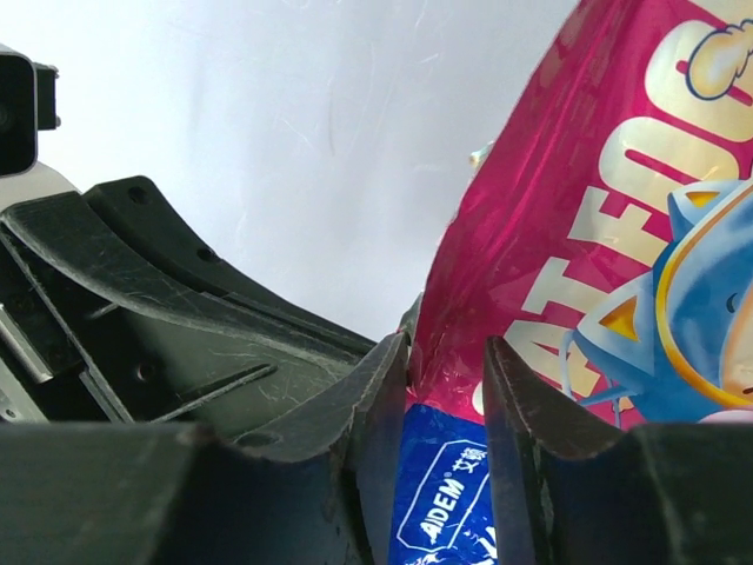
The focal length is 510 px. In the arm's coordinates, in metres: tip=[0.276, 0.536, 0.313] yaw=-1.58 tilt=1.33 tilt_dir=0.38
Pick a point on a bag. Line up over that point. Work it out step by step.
Bag: pixel (693, 247)
Where the gripper would land: (441, 341)
Gap right in the picture: about 0.056 m
Gap up in the picture: about 0.022 m
Picture right, in the arm's axes = (cos(yaw), sin(yaw)) = (cos(-1.58), sin(-1.58)) = (-0.009, -1.000)
Picture up, in the arm's axes = (-sin(yaw), cos(yaw)) = (1.000, -0.009)
Move = gap right * picture right + gap up * picture up = 0.056 * (-0.009, -1.000) + 0.022 * (1.000, -0.009) = (0.021, -0.056) m
Goal = tip + move = (0.276, 0.536) + (0.021, -0.056) = (0.297, 0.480) m
Distance to move = sqrt(0.021^2 + (-0.056)^2) = 0.060 m
Already lined up (within 0.02 m)? 0.060 >= 0.02, so no
